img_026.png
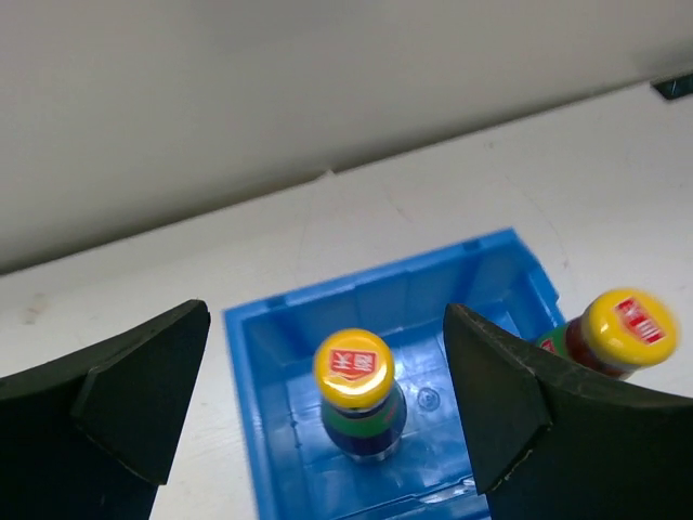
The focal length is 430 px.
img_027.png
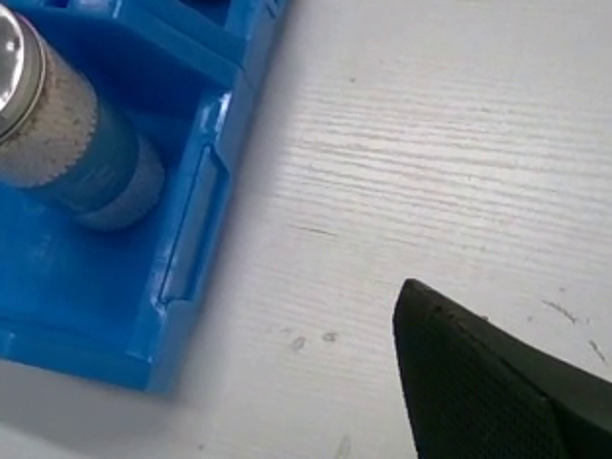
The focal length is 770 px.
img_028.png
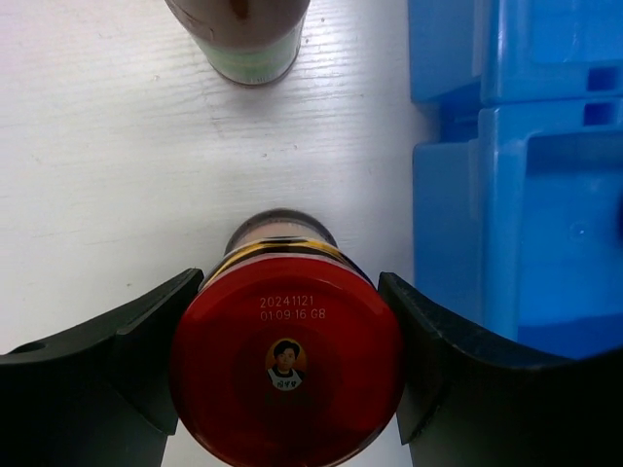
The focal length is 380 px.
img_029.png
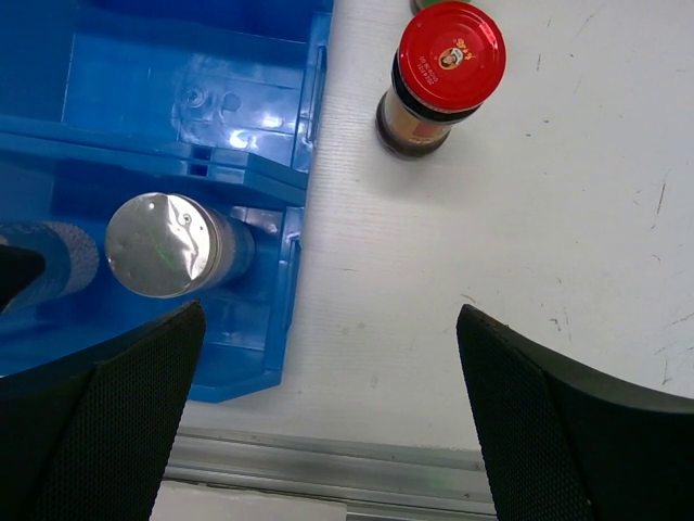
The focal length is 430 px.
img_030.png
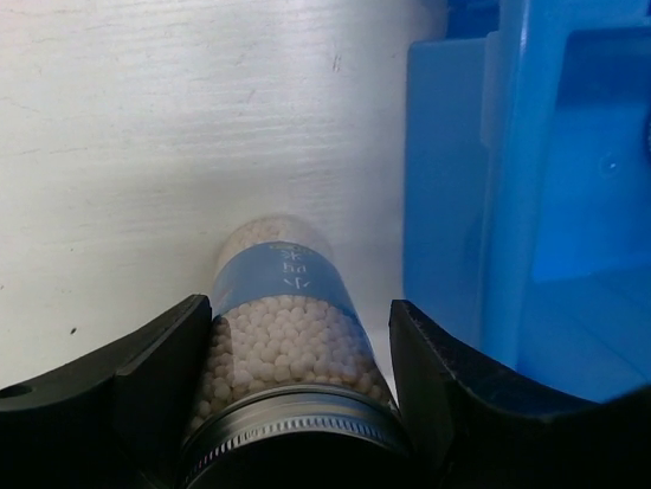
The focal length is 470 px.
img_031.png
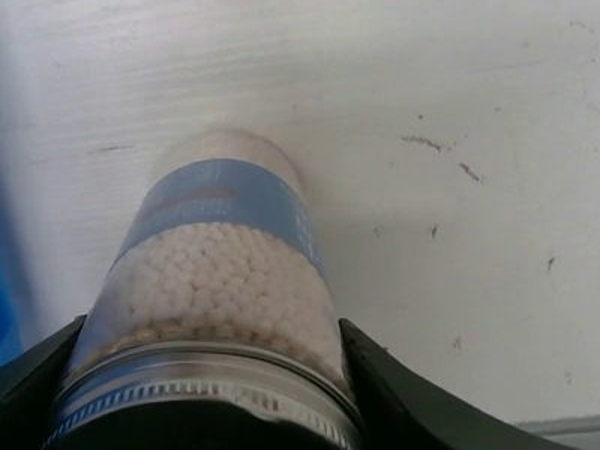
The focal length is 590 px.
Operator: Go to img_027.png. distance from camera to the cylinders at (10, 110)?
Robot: 25.7 cm
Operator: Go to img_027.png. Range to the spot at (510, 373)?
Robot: 10.2 cm
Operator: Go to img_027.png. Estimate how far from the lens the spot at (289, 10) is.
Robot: 41.6 cm
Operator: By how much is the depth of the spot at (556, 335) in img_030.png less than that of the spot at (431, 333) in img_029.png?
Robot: 17.1 cm
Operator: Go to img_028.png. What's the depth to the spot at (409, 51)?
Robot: 21.9 cm
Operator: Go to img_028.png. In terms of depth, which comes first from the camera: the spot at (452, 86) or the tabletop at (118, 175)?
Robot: The spot at (452, 86)
